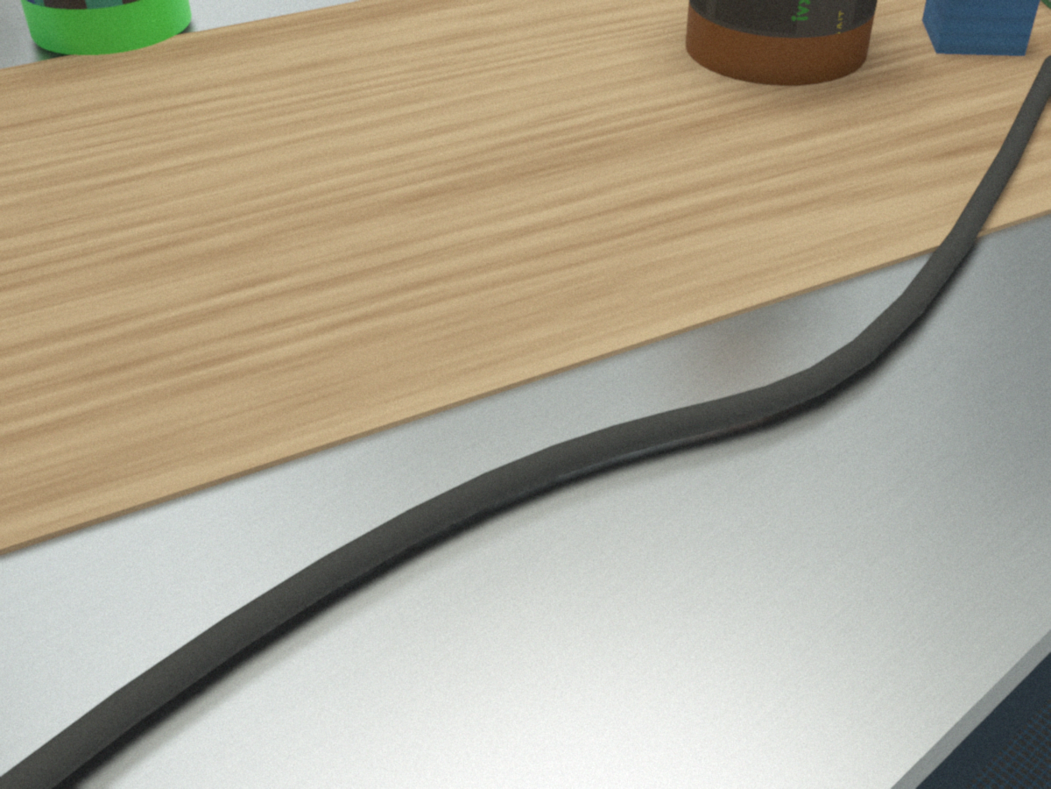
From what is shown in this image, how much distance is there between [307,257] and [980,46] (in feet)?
0.74

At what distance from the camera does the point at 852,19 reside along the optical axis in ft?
1.12

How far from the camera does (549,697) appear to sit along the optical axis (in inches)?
7.24

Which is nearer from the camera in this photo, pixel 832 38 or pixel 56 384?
pixel 56 384

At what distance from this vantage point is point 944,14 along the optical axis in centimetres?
35.9

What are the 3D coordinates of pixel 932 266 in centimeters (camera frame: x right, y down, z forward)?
(9.2, -2.9, 26.3)

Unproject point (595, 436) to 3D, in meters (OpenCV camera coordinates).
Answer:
(0.013, 0.008, 0.220)

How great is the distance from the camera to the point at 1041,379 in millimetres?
244

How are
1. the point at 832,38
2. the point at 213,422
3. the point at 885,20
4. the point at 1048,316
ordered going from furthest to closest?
the point at 885,20 → the point at 832,38 → the point at 1048,316 → the point at 213,422

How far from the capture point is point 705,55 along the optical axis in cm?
35.8

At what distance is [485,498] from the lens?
0.21 m

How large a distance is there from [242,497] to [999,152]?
0.708 feet

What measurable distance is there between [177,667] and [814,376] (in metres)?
0.13

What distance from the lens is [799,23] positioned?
0.34 meters

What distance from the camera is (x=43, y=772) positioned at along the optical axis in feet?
0.55

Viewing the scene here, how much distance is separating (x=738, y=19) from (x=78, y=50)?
0.21 metres

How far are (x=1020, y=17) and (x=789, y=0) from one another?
0.262 feet

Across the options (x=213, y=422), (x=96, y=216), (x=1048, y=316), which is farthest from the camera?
(x=96, y=216)

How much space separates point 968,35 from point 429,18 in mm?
174

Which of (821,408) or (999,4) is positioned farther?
(999,4)

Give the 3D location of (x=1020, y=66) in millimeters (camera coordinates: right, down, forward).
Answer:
(153, -101, 359)

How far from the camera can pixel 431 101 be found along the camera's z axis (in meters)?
0.34
